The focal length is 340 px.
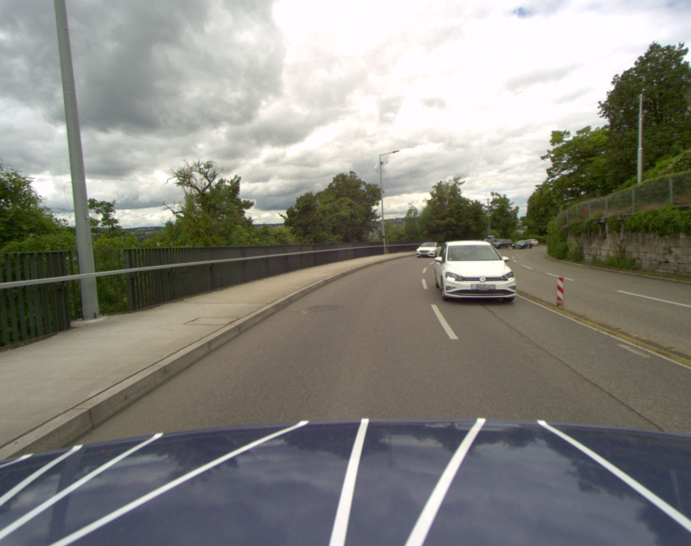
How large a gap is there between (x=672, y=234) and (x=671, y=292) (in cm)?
314

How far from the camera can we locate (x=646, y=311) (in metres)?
7.80

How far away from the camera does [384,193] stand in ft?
123

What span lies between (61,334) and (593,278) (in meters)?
17.4

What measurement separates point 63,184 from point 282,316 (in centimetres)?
470

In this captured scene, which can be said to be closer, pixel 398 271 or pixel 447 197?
pixel 398 271

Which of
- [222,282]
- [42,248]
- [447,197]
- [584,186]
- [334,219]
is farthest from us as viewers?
[447,197]

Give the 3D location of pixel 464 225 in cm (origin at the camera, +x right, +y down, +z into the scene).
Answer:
(1900, -765, 5303)

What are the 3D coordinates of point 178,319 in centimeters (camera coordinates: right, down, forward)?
(-332, 92, 722)

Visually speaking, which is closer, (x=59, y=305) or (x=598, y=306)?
(x=59, y=305)

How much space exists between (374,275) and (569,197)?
106ft

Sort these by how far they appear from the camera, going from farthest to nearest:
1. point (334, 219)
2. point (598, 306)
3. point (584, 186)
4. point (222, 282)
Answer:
point (584, 186) > point (334, 219) > point (222, 282) > point (598, 306)

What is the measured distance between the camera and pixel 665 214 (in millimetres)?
12125

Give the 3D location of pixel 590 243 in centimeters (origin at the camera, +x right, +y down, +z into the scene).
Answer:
(1457, -177, 1946)

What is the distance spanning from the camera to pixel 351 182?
35.1 m

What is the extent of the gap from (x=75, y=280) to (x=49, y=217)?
352cm

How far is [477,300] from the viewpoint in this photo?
9692 mm

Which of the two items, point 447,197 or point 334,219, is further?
point 447,197

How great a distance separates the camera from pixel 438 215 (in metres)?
53.2

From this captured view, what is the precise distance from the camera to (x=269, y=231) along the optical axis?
774 inches

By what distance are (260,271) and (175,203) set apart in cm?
563

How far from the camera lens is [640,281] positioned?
1304 cm

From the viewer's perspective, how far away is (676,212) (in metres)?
11.7
